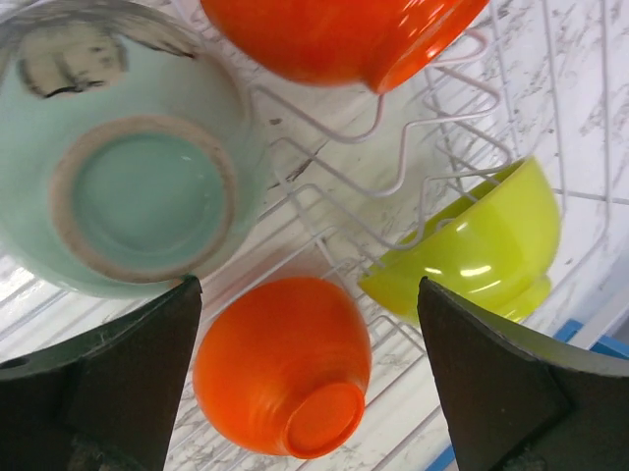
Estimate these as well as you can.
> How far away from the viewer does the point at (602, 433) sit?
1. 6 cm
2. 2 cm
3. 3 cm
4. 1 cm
1.
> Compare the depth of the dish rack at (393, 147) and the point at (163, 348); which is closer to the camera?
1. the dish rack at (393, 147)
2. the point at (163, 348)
2.
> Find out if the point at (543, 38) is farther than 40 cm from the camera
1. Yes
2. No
2.
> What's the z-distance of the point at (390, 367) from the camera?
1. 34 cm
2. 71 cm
1.
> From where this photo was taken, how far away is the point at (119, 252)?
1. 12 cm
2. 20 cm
1.
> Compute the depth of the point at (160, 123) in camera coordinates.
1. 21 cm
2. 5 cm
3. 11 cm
3.
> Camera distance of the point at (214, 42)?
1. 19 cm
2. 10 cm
1.
